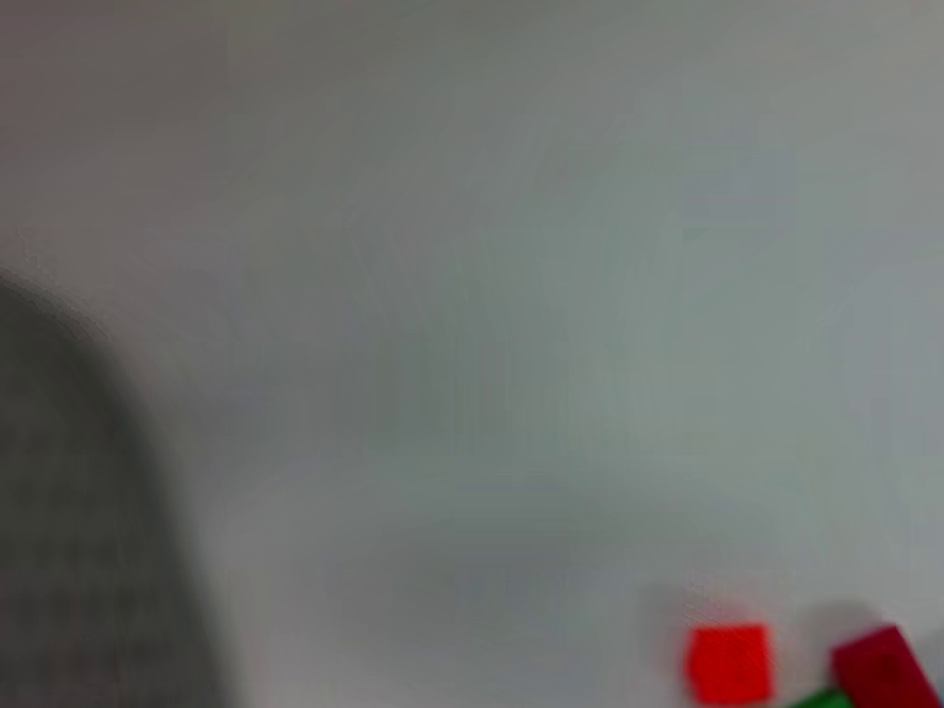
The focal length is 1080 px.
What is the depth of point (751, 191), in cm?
23.9
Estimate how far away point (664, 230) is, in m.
0.241
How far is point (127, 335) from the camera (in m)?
0.254
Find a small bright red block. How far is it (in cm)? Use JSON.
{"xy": [729, 666], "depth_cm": 22.0}
